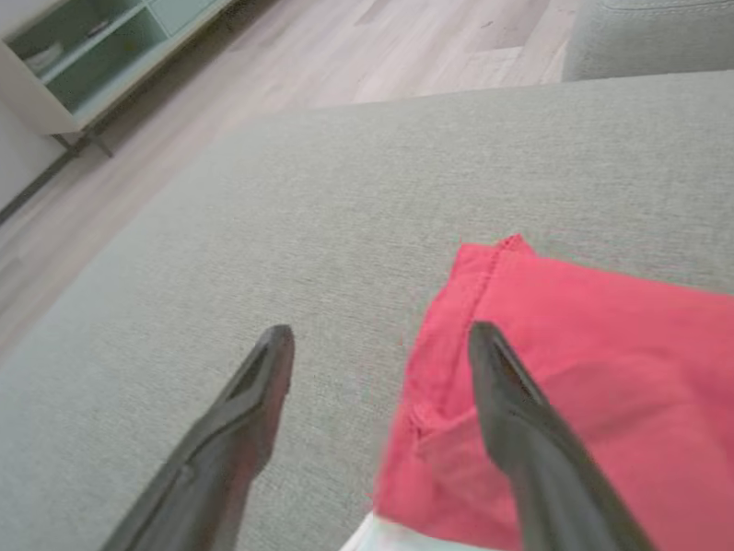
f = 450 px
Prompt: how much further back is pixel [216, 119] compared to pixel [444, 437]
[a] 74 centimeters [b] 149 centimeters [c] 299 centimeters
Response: b

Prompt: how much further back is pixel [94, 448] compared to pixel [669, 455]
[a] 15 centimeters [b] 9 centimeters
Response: a

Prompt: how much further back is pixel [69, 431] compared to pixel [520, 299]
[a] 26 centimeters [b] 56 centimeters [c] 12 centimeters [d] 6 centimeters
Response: c

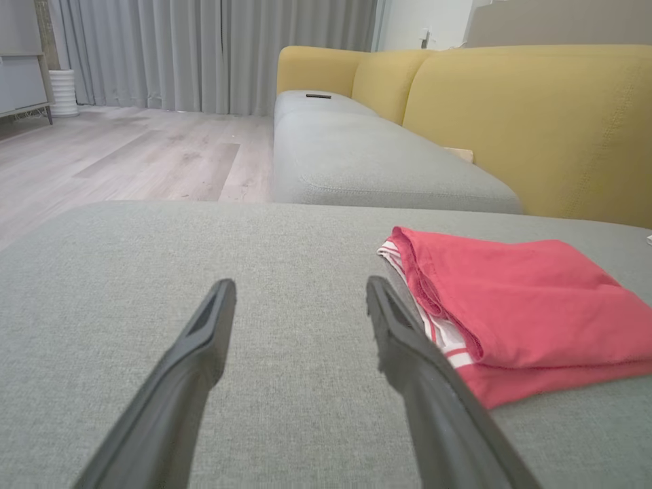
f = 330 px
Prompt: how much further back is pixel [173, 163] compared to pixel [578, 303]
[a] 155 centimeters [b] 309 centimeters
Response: a

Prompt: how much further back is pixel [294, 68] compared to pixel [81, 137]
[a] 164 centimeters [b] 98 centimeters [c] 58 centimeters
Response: c

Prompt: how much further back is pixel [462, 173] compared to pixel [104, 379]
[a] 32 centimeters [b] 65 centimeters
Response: b

